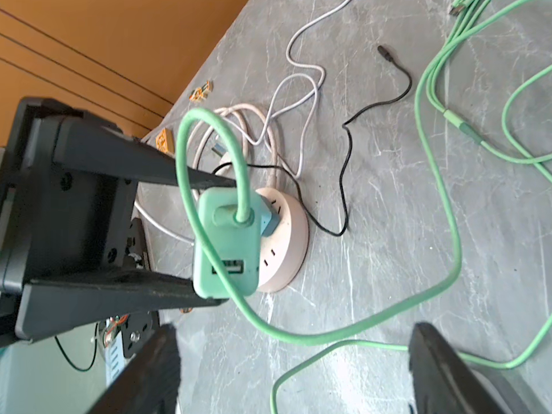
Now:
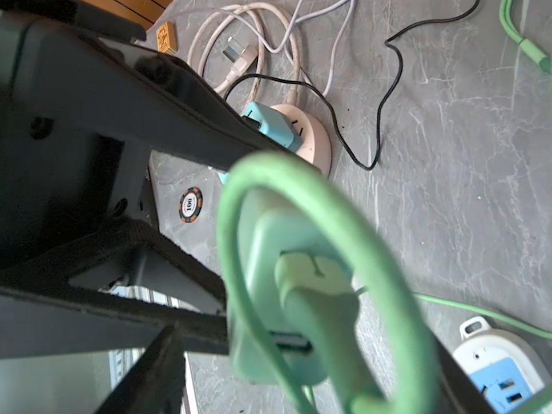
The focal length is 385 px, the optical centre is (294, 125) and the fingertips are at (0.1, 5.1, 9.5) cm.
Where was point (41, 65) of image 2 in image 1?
[70, 139]
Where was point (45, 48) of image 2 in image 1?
[73, 130]
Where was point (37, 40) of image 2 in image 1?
[68, 126]
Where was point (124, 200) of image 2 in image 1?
[114, 249]
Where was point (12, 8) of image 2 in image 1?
[47, 117]
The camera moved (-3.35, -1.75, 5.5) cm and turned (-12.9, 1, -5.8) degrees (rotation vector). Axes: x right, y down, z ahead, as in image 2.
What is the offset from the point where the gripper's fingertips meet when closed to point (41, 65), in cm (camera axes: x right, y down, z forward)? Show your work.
Same point in image 1: (70, 139)
Lens distortion: small, but non-square pixels can throw off triangulation
Estimated depth: about 9.5 cm
Right of the camera = (x - centre x) * depth / focal length = (41 - 294) * 9.5 / 385 = -6.2 cm
Down from the camera = (y - centre y) * depth / focal length = (65 - 125) * 9.5 / 385 = -1.5 cm
From the fingertips = (right, down, depth) - fingertips = (-6.2, -1.5, 9.5) - (0.1, 5.1, 9.5) = (-6.3, -6.6, 0.0) cm
Would closing now pinch that exact spot? no
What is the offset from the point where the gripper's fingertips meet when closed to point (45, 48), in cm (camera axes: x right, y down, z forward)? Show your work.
Same point in image 1: (73, 130)
Lens distortion: small, but non-square pixels can throw off triangulation
Estimated depth: about 9.5 cm
Right of the camera = (x - centre x) * depth / focal length = (45 - 294) * 9.5 / 385 = -6.1 cm
Down from the camera = (y - centre y) * depth / focal length = (48 - 125) * 9.5 / 385 = -1.9 cm
From the fingertips = (right, down, depth) - fingertips = (-6.1, -1.9, 9.5) - (0.1, 5.1, 9.5) = (-6.2, -7.0, 0.0) cm
Would closing now pinch that exact spot? no
